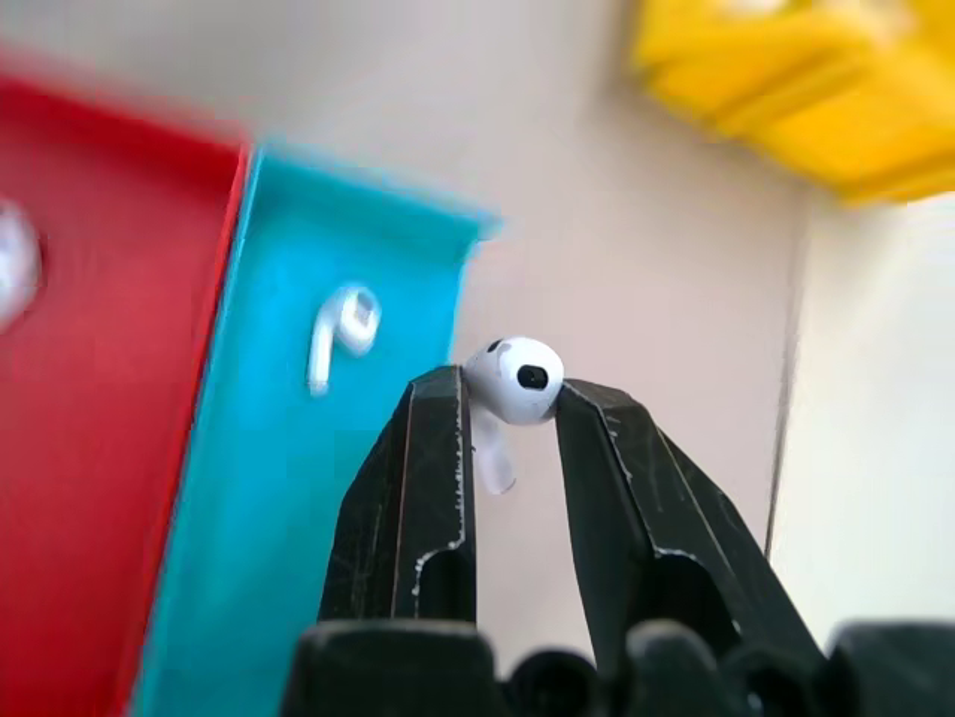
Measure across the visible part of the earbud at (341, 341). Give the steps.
Physical span: about 1.7 cm
Edges: (313, 333), (369, 350)
Span in pixels = sqrt((369 - 313)^2 + (350 - 333)^2) = 59 px
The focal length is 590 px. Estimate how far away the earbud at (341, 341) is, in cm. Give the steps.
Depth = focal length * physical span / span in pixels = 590 * 1.7 / 59 = 17.0 cm
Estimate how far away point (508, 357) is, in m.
0.100
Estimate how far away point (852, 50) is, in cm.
18.7
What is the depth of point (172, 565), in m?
0.136
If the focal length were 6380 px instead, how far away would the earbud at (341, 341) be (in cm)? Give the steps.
Depth = focal length * physical span / span in pixels = 6380 * 1.7 / 59 = 183.8 cm
